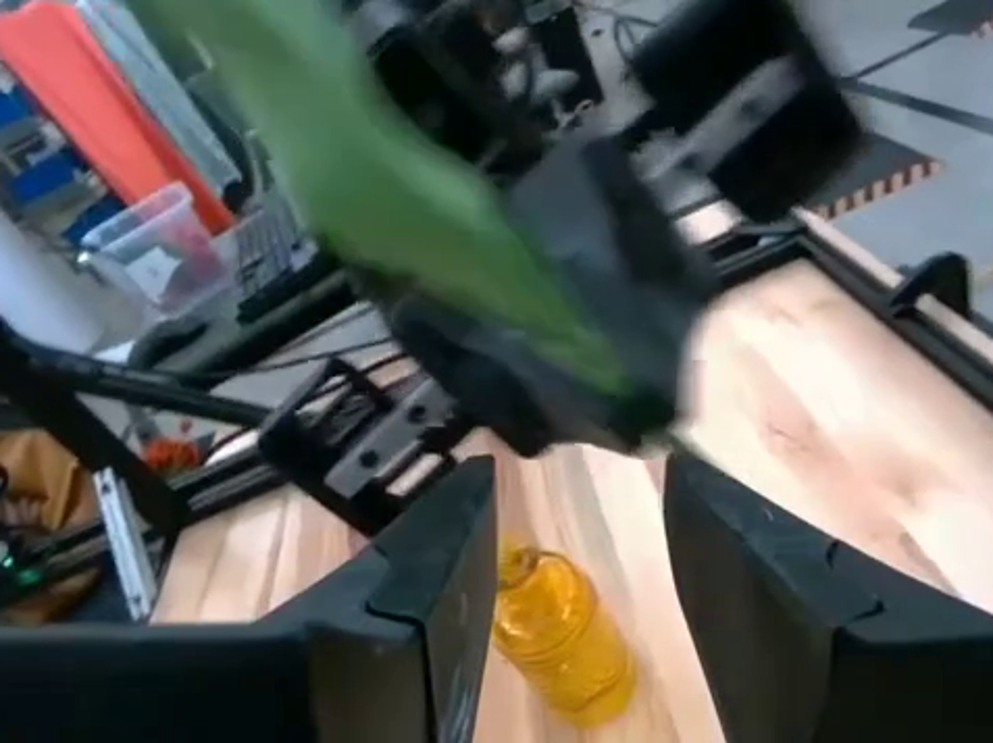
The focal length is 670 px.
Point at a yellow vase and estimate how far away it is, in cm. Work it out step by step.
Pixel: (556, 631)
Edges: (518, 670), (596, 597)
Span in the image = sqrt((596 - 518)**2 + (670 - 597)**2) = 107 px
True span ~ 5.8 cm
Depth = focal length * true span / span in the image = 670 * 5.8 / 107 = 36.3 cm
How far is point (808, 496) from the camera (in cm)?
45.8
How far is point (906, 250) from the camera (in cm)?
198.5
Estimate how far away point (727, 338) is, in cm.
61.9
